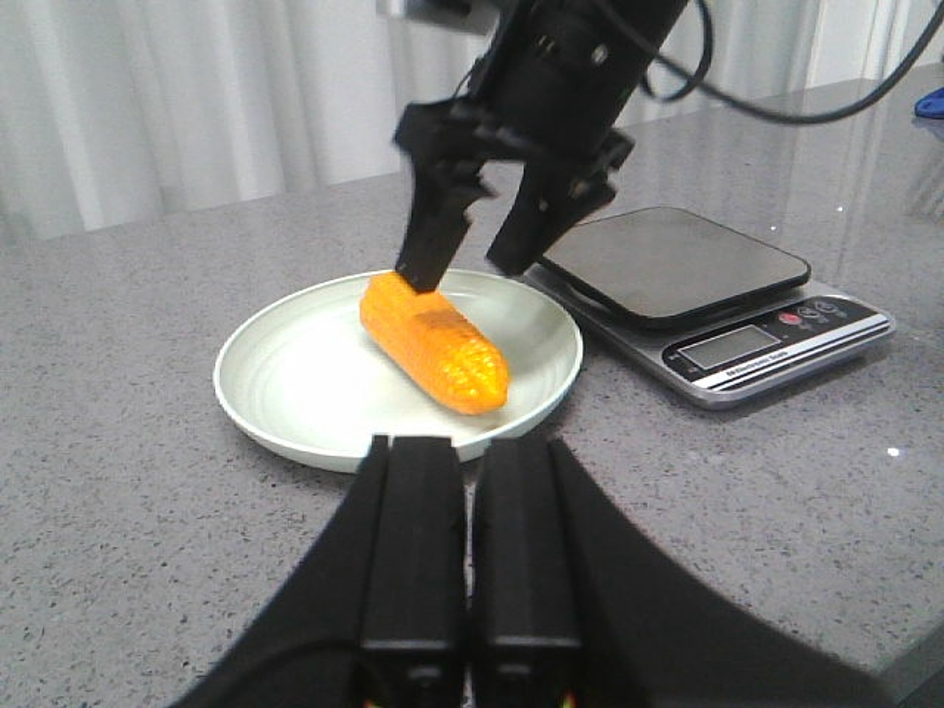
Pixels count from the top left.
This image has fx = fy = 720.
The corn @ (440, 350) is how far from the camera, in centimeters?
I'd estimate 36.5 centimeters.
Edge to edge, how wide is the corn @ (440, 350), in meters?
About 0.042 meters.
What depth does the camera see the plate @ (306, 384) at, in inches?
Roughly 16.0 inches.
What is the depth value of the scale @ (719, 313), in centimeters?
Depth: 41.1 centimeters.
